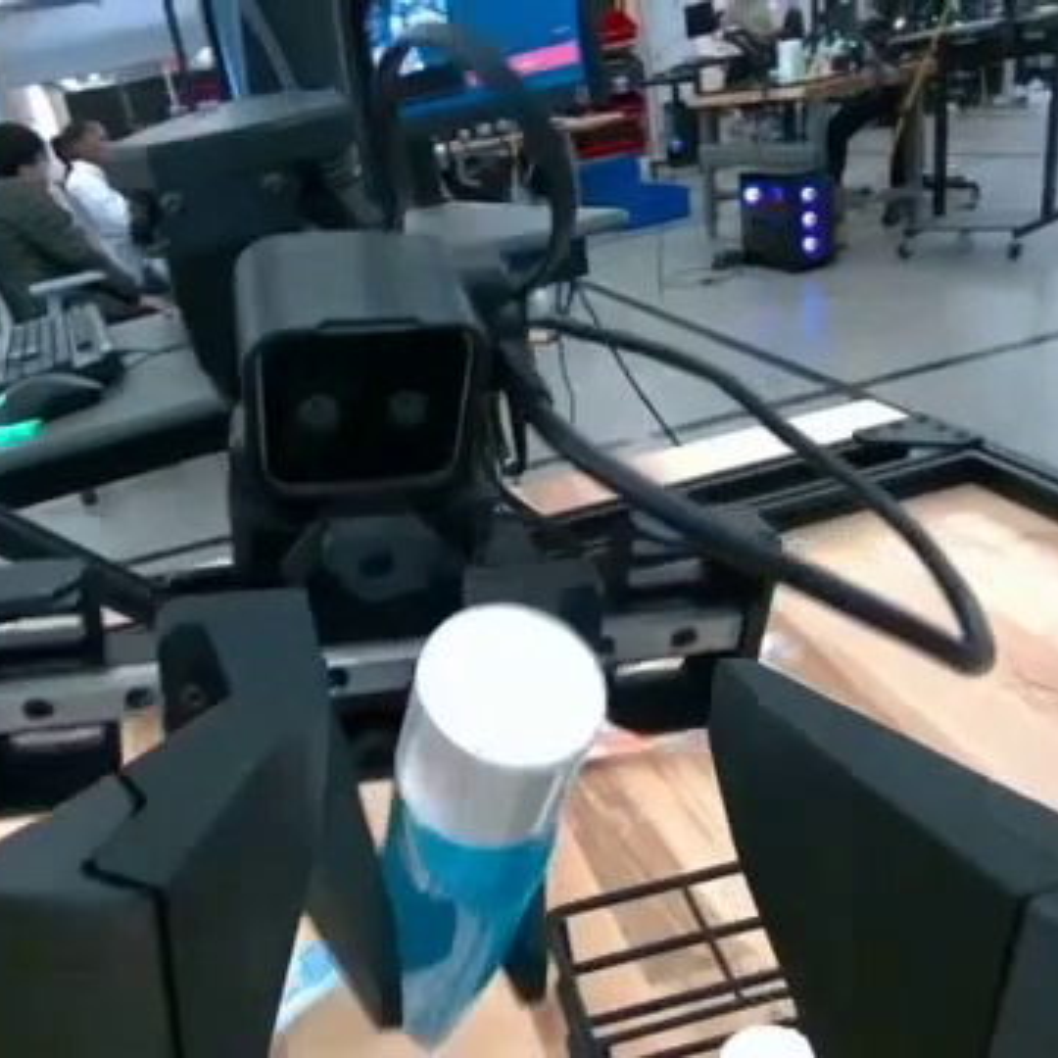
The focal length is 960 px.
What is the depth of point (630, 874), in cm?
39.1
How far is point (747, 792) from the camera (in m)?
0.093
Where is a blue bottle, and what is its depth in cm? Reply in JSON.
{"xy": [504, 718], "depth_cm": 11.1}
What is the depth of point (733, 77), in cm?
482.1
